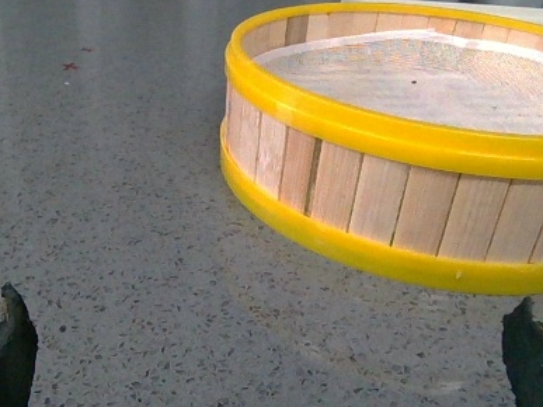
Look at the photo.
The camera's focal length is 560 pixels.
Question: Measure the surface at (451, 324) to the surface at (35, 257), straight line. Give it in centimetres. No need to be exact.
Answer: Close to 16 centimetres.

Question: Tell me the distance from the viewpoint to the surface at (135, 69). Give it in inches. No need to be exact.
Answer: The camera is 17 inches from the surface at (135, 69).

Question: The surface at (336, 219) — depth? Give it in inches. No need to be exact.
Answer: The surface at (336, 219) sits about 9 inches away.

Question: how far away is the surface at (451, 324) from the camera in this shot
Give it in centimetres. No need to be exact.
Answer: 21 centimetres or so.

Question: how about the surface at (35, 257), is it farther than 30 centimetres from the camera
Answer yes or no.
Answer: No.

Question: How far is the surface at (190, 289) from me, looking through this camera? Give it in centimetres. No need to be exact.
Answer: About 21 centimetres.

